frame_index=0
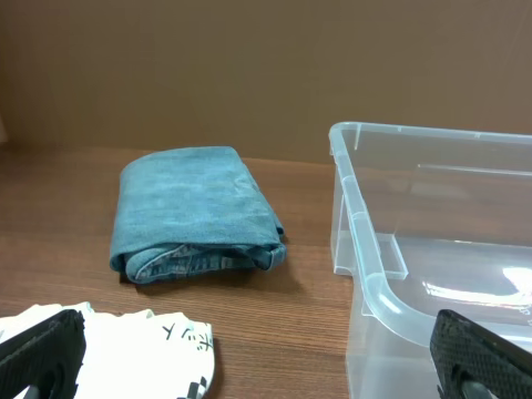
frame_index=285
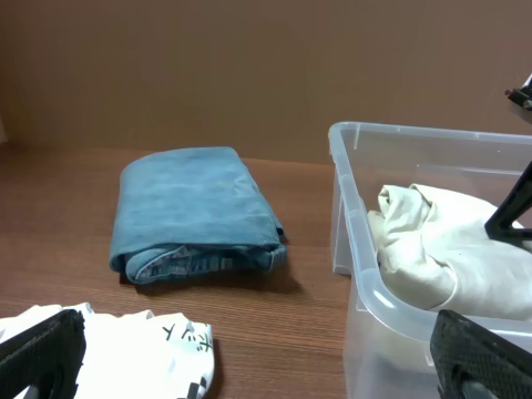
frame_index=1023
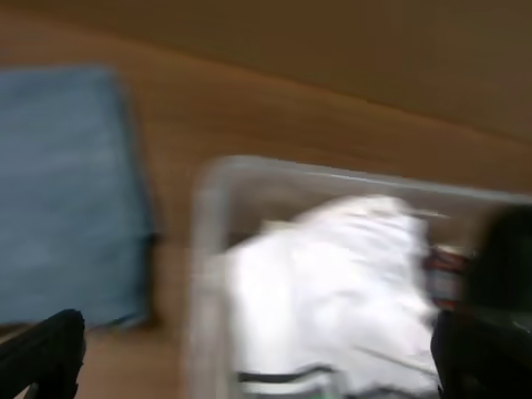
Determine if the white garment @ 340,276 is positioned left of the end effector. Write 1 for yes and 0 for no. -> 0
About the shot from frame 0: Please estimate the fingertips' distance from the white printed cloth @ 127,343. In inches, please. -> Close to 7.6 inches.
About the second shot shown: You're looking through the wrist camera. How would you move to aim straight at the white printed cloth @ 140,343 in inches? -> That's 3.3 inches to the left and 5.1 inches down.
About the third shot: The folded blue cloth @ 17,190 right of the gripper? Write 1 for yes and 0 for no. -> 0
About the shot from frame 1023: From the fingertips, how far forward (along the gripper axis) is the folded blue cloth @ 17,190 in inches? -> 7.8 inches more.
